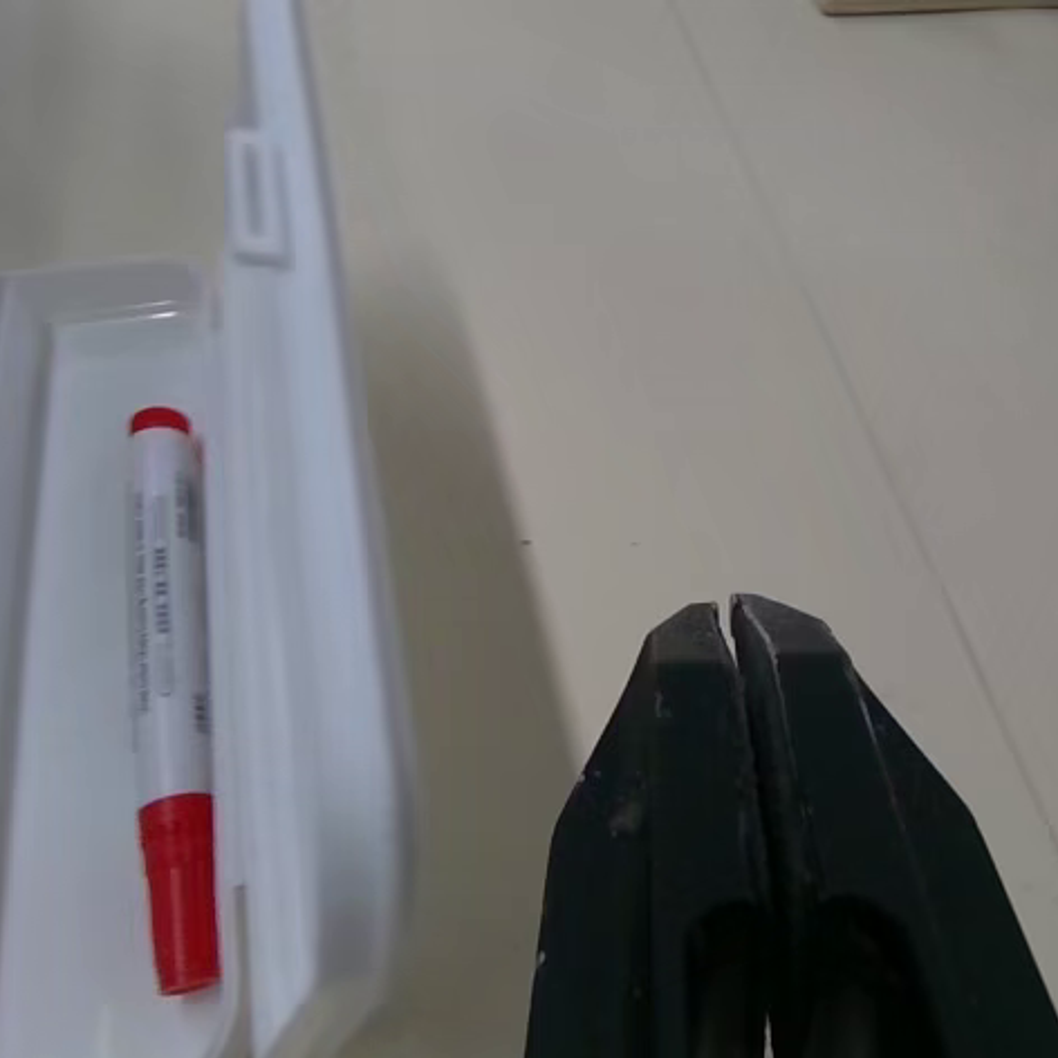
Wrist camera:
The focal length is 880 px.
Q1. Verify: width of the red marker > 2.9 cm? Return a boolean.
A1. false

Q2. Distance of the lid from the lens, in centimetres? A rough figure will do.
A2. roughly 8 cm

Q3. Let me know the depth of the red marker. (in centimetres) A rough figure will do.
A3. roughly 18 cm

